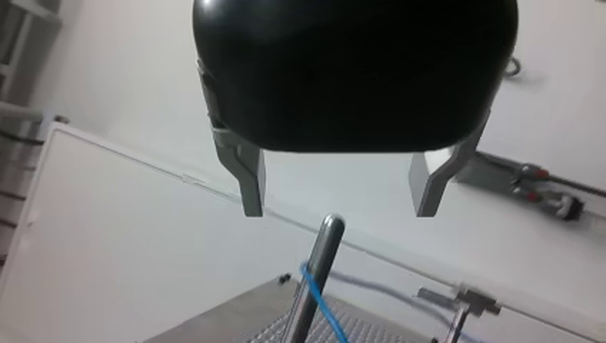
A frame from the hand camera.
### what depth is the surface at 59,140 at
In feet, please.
4.5

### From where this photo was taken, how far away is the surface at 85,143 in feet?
4.5

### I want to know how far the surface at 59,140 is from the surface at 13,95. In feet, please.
2.0

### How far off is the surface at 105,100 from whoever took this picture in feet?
5.5

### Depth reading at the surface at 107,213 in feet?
4.4

